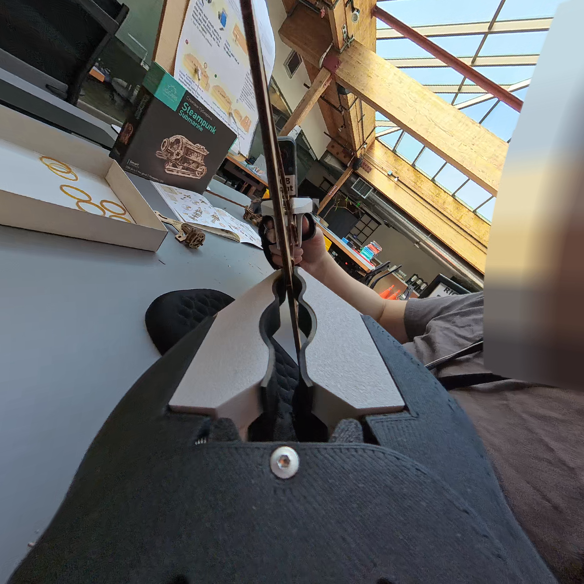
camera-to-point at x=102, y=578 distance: 1.5 inches
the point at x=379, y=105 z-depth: 165.5 inches
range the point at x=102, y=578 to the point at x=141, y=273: 10.4 inches
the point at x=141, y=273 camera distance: 10.1 inches
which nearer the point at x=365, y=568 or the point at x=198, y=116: the point at x=365, y=568
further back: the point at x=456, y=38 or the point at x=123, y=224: the point at x=456, y=38
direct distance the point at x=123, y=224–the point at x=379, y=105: 209.2 inches
